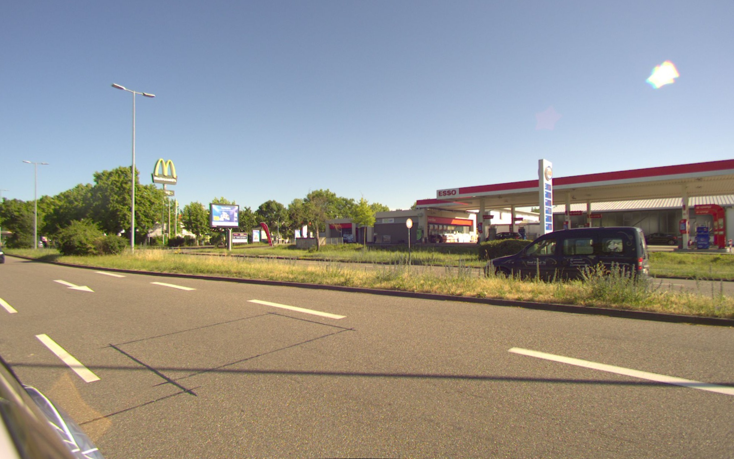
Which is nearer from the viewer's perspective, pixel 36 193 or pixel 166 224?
pixel 36 193

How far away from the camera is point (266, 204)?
66347mm

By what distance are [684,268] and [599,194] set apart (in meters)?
31.4

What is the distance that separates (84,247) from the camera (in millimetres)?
24217

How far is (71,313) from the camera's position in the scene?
775 cm

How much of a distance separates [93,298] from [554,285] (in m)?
11.2

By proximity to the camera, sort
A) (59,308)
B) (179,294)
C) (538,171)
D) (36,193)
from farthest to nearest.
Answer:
1. (36,193)
2. (538,171)
3. (179,294)
4. (59,308)

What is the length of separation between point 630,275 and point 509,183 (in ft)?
90.7

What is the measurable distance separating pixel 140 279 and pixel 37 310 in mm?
6146

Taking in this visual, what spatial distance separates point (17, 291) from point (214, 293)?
656 centimetres

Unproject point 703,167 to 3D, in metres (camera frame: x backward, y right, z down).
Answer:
(-25.45, 22.82, -3.94)

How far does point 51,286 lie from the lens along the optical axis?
12601 millimetres

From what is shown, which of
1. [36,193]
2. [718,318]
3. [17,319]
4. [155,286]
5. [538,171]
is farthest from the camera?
[36,193]

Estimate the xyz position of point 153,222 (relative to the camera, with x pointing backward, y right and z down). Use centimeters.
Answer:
(-7720, -4207, -113)

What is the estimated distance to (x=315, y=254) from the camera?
38.3 m

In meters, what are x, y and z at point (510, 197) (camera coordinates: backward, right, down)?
(-37.20, 14.55, -2.89)

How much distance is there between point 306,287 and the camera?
1078 cm

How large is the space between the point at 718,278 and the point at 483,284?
408cm

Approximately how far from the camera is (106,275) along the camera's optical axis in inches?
635

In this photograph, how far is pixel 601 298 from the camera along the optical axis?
23.9 ft

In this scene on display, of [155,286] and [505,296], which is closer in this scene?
[505,296]

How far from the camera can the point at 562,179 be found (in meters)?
31.1

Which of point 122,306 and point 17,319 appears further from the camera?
point 122,306
